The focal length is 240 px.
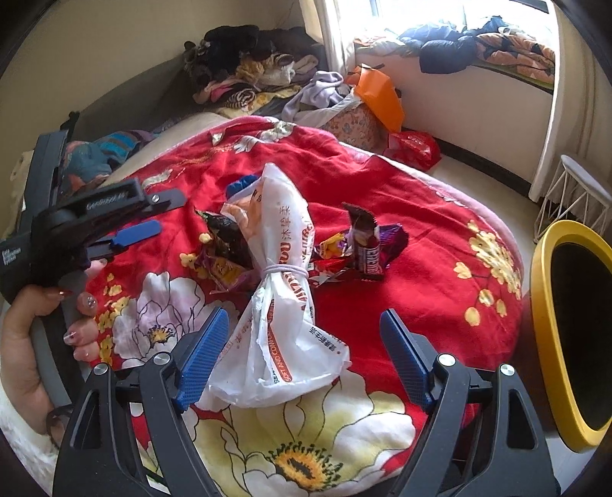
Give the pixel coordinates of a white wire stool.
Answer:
[574,191]

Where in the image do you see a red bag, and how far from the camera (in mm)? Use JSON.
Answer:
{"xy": [413, 147], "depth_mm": 1159}

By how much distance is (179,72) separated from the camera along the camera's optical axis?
1.33 metres

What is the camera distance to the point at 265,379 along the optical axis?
10.3 centimetres

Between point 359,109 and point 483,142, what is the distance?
0.78 metres

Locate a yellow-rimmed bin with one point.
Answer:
[574,325]

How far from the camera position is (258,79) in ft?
4.21

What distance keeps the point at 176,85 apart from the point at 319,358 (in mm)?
2207

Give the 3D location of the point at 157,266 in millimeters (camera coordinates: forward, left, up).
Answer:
(226, 164, -17)

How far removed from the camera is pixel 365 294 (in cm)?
17.0

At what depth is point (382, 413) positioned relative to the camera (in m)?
0.12

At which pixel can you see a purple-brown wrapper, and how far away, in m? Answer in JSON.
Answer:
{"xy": [367, 245], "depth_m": 0.138}

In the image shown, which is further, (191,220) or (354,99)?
(354,99)

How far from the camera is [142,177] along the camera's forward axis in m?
0.52

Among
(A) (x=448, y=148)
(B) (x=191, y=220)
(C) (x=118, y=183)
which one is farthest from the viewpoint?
(A) (x=448, y=148)

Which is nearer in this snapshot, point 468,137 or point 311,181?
point 311,181

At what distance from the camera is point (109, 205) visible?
0.345 feet

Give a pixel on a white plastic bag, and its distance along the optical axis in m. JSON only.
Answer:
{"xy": [283, 306], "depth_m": 0.129}

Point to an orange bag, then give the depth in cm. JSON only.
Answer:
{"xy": [379, 96], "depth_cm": 110.3}

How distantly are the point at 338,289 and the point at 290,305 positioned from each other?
5.8cm

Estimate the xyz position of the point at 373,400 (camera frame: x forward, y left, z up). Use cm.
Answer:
(13.0, -4.6, -10.0)

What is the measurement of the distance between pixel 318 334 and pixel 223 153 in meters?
0.44

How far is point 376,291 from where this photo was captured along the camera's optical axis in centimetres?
17.1
